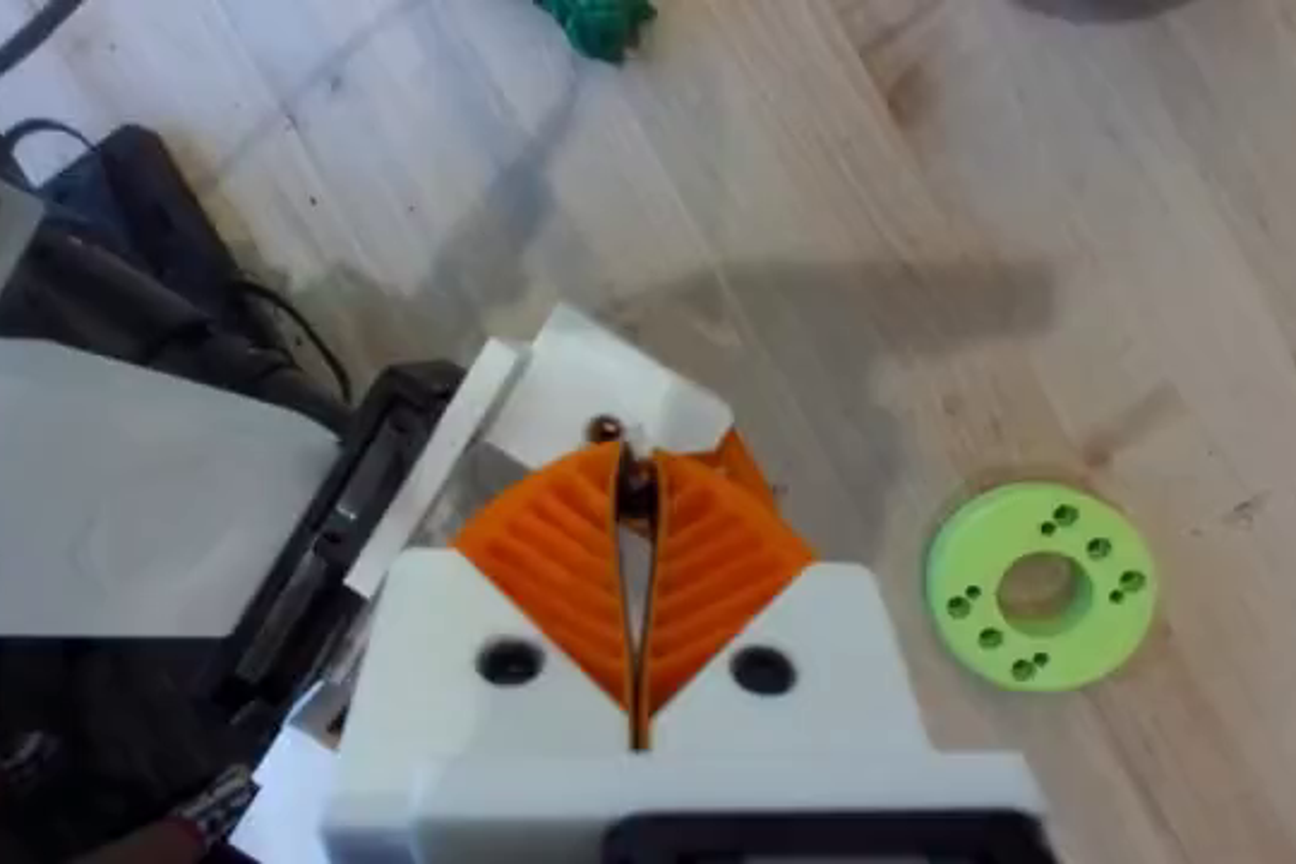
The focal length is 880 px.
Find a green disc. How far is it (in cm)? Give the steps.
Position in the image: (1040, 649)
Opposite edges: (927, 586), (1155, 586)
Size in the image = 1155 - 927 = 228 px
Real size ~ 9.0 cm
Depth = focal length * real size / size in the image = 880 * 9.0 / 228 = 34.7 cm
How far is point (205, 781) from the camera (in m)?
1.57
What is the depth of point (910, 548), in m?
0.39
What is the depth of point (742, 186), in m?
0.38
